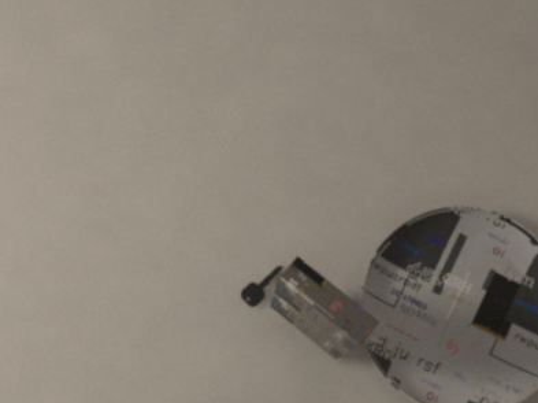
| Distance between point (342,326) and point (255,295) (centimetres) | 17.7 |
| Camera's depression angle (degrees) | 76 |
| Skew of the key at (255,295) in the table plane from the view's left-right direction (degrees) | 44 |
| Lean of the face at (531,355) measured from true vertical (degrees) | 73 |
